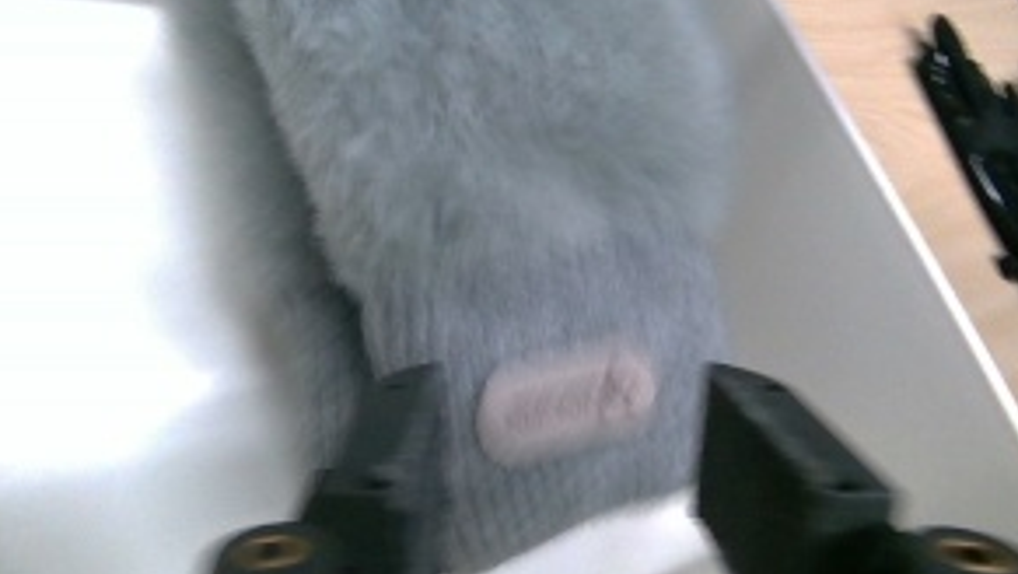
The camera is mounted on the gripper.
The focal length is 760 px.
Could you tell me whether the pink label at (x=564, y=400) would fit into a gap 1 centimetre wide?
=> no
